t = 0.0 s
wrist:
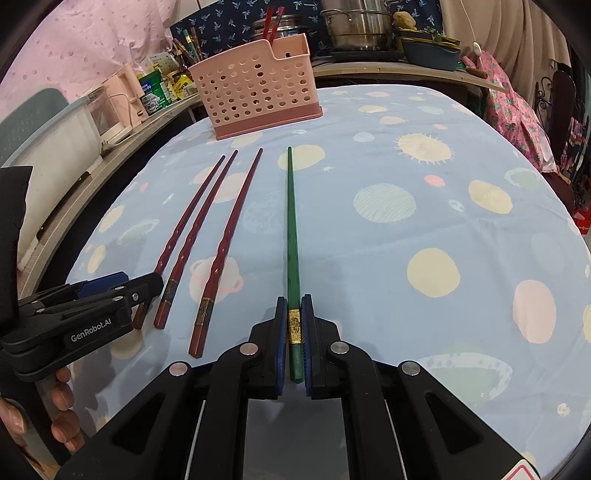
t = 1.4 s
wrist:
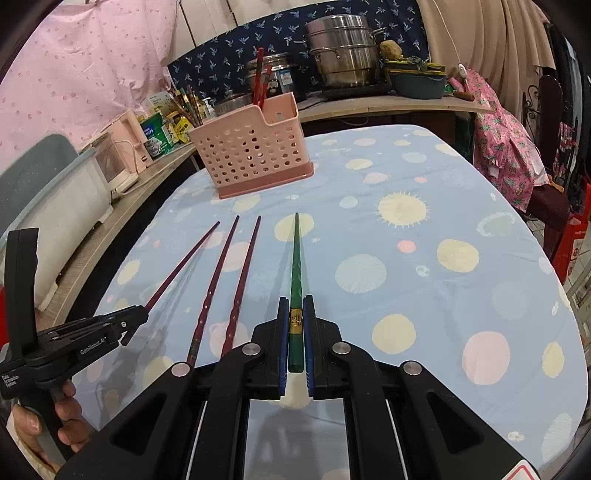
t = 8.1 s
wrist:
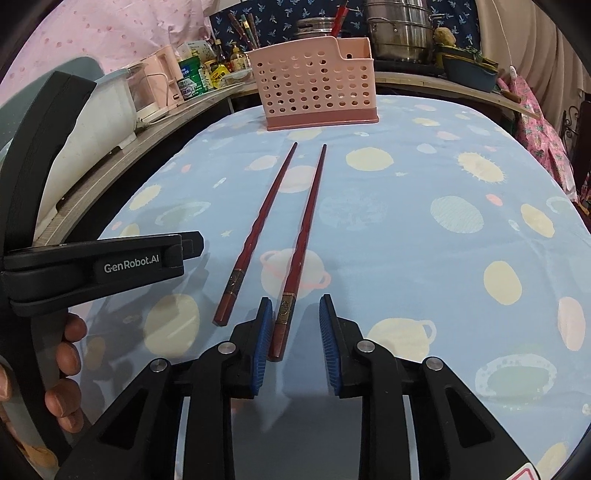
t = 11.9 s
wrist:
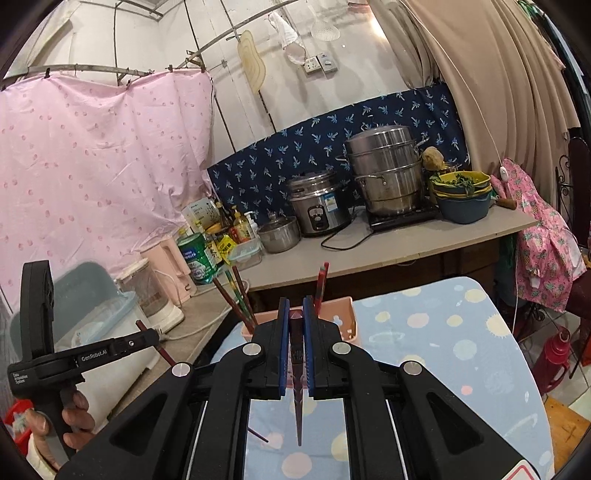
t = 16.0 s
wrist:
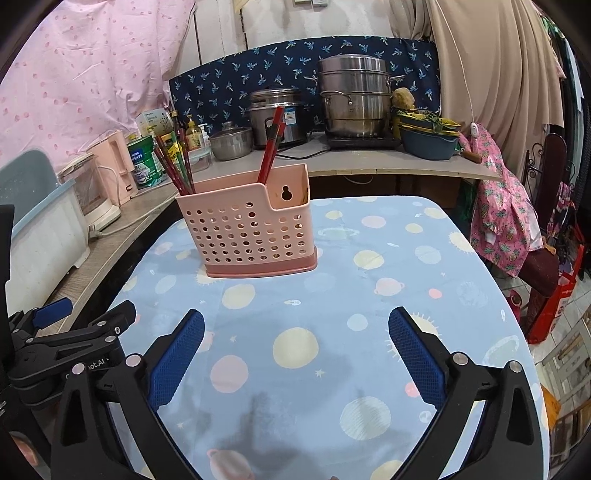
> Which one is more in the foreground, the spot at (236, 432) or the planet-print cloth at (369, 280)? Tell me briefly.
The spot at (236, 432), by the look of it.
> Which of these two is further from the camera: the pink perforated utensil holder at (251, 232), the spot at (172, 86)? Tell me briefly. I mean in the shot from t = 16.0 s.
Farther: the spot at (172, 86)
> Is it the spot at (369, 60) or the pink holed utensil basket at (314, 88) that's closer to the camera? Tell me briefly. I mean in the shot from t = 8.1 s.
the spot at (369, 60)
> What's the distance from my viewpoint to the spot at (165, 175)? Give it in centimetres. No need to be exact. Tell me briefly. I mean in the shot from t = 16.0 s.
80 cm, roughly.
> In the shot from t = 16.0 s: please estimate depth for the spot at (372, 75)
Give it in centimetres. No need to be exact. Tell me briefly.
It's about 58 cm away.
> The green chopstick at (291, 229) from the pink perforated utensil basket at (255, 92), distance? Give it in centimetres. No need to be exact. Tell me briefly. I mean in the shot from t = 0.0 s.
About 26 cm.
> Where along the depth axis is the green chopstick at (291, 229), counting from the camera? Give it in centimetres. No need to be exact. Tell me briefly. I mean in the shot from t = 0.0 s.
Roughly 16 cm from the viewpoint.
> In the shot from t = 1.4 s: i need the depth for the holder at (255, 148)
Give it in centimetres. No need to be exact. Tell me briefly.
Somewhere near 34 cm.
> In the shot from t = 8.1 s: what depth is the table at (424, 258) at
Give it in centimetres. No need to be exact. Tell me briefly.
The depth is 13 cm.
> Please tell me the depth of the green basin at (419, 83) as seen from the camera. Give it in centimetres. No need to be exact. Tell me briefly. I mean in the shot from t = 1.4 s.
Roughly 55 cm.
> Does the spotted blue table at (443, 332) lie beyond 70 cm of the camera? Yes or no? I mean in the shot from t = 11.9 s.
no
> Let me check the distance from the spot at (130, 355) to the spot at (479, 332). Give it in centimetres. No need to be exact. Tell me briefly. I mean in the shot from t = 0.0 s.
23 cm or so.
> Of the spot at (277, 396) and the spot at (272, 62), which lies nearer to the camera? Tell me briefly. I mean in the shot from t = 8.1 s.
The spot at (277, 396).
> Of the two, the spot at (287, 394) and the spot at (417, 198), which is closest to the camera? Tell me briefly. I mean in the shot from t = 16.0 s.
The closer one is the spot at (287, 394).
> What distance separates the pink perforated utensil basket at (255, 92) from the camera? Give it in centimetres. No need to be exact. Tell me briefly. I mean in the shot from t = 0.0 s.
Approximately 28 cm.
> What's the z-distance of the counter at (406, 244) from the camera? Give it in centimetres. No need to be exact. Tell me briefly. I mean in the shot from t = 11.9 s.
66 cm from the camera.
